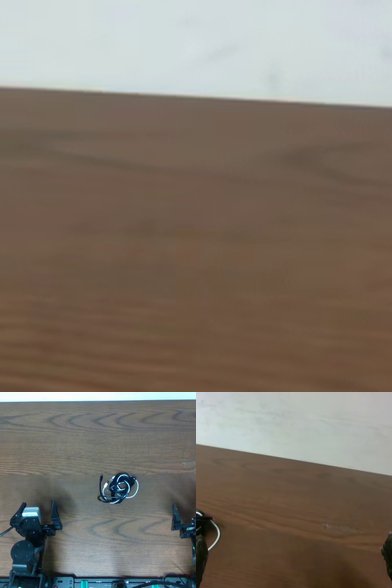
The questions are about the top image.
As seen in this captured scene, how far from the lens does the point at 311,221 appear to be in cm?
44.5

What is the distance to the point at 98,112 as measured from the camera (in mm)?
587

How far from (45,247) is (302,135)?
20.0cm

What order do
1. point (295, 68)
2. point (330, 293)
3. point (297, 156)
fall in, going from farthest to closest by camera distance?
point (295, 68) > point (297, 156) > point (330, 293)

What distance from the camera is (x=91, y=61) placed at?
604 mm

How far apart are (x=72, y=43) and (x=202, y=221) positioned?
217 millimetres

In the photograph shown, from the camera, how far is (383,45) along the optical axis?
549 millimetres

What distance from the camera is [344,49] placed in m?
0.557

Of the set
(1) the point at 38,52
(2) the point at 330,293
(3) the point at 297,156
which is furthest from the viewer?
(1) the point at 38,52

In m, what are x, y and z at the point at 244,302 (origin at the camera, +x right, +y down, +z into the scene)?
(0.025, 0.054, 0.382)

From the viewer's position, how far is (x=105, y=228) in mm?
451

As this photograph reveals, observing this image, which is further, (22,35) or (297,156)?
(22,35)

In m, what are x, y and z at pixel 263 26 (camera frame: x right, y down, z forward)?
(0.051, -0.122, 0.562)

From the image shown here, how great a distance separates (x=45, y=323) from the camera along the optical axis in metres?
0.380

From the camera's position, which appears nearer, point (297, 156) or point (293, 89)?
point (297, 156)

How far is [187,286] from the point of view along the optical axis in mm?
397

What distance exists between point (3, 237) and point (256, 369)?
18.2 centimetres

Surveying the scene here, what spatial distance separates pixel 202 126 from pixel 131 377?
0.840 feet

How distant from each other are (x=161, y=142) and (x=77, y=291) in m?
0.167

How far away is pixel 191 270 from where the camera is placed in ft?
1.349

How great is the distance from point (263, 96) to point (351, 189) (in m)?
0.142

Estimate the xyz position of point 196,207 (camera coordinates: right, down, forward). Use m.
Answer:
(0.002, 0.008, 0.465)
